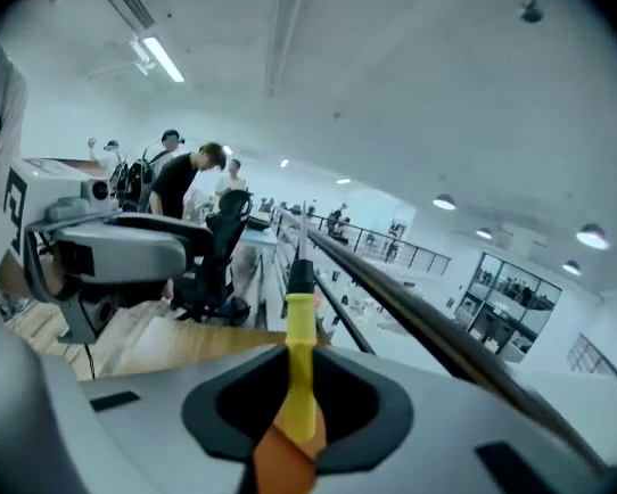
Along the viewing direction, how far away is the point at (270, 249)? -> 1.56 m
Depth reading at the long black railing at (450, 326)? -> 0.24 m
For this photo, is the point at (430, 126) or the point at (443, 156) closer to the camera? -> the point at (430, 126)
